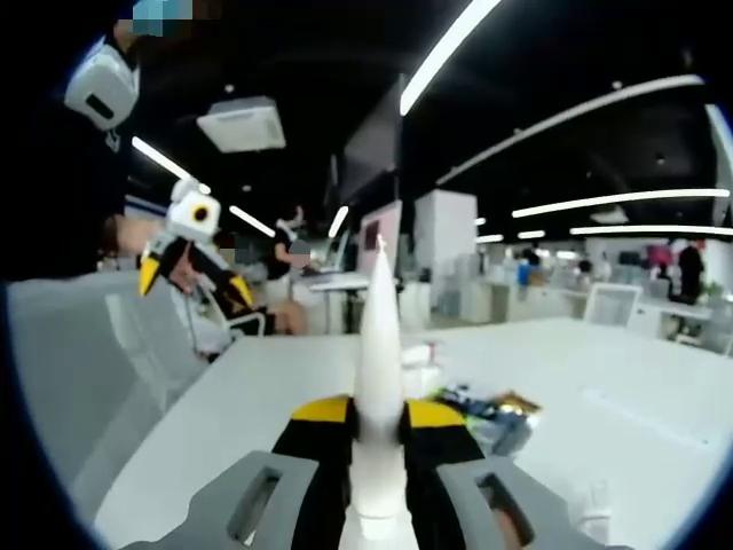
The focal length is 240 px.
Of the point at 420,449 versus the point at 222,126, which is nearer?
the point at 420,449

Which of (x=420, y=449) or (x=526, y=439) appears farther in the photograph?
(x=526, y=439)

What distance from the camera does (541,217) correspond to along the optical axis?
14.430ft

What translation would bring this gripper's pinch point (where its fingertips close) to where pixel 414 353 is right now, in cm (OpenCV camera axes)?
(4.6, 6.0, 28.0)

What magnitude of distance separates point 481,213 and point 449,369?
5.490 meters

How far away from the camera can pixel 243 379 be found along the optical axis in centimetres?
32.0

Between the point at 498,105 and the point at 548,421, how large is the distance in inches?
123.77

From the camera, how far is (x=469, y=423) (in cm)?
23.7

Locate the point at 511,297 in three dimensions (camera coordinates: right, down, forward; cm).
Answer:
(157.4, 12.6, 264.1)

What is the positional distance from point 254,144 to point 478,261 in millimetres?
3812

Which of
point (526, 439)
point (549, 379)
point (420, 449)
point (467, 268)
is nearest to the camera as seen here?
point (420, 449)

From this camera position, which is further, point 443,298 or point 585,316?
point 443,298

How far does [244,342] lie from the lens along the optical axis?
500 mm

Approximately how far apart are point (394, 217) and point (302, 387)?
0.583 meters

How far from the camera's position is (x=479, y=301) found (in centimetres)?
346.3

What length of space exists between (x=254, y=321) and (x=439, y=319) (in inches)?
118.48

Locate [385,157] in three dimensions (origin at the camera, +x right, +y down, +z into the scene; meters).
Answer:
(0.013, -0.366, 0.620)

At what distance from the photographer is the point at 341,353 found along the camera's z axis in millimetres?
483

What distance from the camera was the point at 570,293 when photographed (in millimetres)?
1881

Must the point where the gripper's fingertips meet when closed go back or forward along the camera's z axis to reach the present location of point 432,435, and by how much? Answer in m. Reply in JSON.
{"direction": "back", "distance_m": 0.053}

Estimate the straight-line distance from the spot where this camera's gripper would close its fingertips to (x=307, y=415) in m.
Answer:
0.061

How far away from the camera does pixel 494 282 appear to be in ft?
9.986

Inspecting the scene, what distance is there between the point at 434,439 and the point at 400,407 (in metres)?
0.026

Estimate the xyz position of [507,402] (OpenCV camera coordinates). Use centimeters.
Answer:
(17.2, 15.7, 27.1)

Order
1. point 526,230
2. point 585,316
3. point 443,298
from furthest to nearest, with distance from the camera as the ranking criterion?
1. point 526,230
2. point 443,298
3. point 585,316

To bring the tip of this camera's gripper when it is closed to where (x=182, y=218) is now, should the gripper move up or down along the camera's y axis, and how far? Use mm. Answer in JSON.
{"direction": "up", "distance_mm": 146}

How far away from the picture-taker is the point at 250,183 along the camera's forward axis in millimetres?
4125
